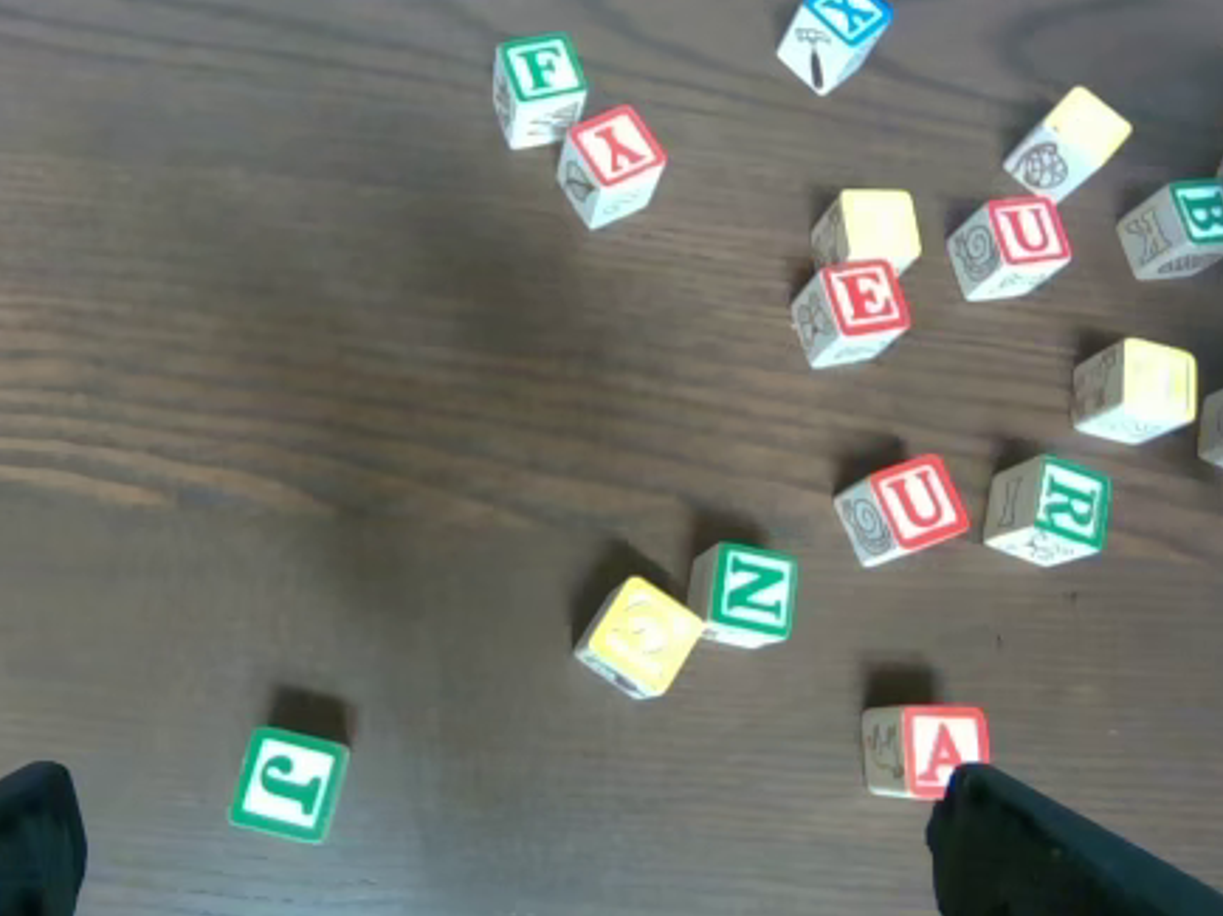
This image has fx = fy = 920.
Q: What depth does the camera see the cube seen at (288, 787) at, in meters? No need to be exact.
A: The camera is 0.28 m from the cube seen at (288, 787).
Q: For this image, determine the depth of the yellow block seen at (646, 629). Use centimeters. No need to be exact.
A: It's roughly 31 cm from the lens.
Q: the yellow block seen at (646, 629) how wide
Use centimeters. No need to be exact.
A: Probably around 3 cm.
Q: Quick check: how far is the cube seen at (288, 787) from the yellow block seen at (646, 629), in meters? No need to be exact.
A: Close to 0.13 m.
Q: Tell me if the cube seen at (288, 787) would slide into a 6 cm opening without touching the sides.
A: Yes.
